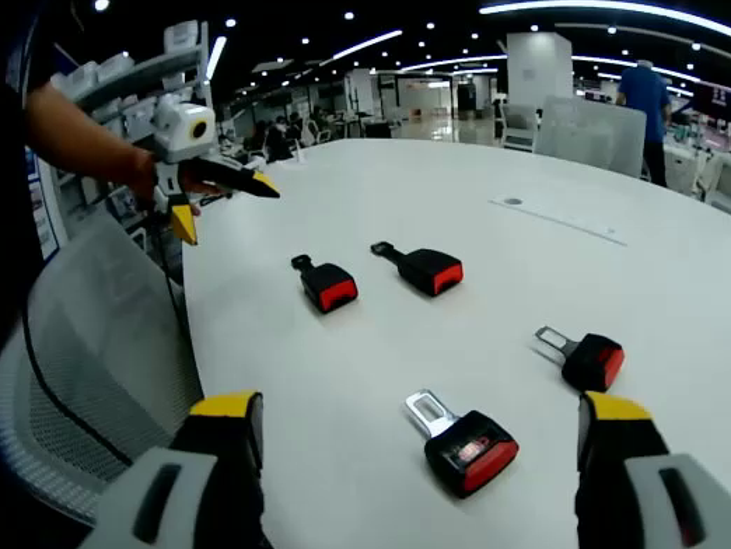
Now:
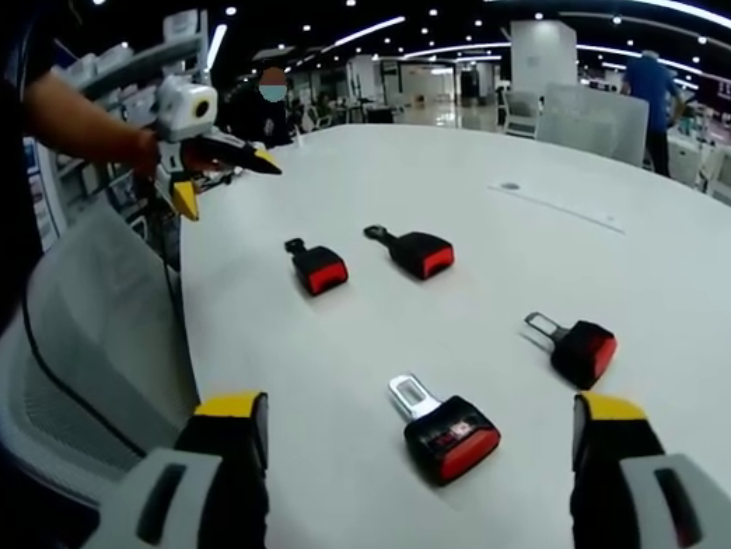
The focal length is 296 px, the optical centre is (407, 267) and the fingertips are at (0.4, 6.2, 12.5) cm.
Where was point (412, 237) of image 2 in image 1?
[420, 254]
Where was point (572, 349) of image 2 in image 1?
[582, 361]
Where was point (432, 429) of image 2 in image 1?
[452, 444]
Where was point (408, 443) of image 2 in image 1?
[428, 458]
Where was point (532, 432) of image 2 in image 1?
[543, 441]
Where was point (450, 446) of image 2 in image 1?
[471, 459]
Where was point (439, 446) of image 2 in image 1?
[461, 460]
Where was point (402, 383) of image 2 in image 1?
[419, 400]
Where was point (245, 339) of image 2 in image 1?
[254, 356]
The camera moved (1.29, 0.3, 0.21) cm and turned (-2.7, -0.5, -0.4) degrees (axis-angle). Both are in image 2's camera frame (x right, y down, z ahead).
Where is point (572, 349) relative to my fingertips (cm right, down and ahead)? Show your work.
Match in image 1: (582, 361)
Lens distortion: too large to triangulate
Depth ≈ 19.8 cm
Right of the camera ≈ 12.7 cm
Down from the camera ≈ 6.3 cm
Offset = (right, down, depth) − fingertips = (12.7, 6.3, 19.8) − (0.4, 6.2, 12.5) = (12.3, 0.1, 7.3) cm
If I closed now, would that point be between the fingertips? no
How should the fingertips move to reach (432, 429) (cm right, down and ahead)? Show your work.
Match in image 1: (452, 444)
Lens distortion: too large to triangulate
Depth ≈ 15.6 cm
Right of the camera ≈ 1.4 cm
Down from the camera ≈ 9.5 cm
Offset = (right, down, depth) − fingertips = (1.4, 9.5, 15.6) − (0.4, 6.2, 12.5) = (1.0, 3.3, 3.1) cm
If I closed now, would that point be between the fingertips? no
